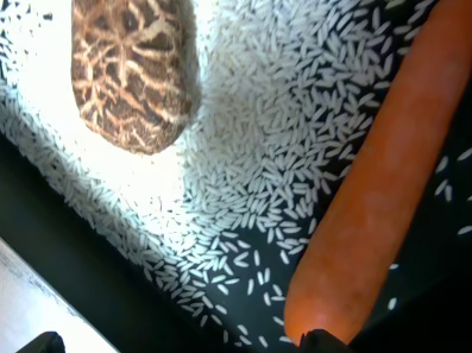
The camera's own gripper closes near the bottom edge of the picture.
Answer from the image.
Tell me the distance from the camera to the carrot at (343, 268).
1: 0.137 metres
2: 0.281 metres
1: 0.137 metres
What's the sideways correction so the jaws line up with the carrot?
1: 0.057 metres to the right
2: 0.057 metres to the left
1: 0.057 metres to the right
